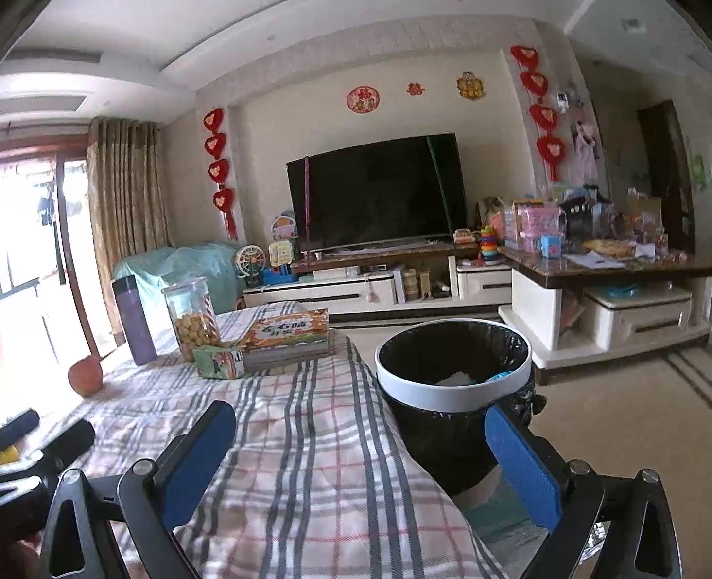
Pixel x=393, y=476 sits 19.6 cm from the camera.
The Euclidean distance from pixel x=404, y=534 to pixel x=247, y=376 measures 33.9 cm.
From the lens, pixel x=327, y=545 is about 14.4 cm away.
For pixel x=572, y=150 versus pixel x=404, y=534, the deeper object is pixel x=572, y=150.
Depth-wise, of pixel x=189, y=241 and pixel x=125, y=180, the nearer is pixel x=125, y=180.
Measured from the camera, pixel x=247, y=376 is 41.9 cm away.
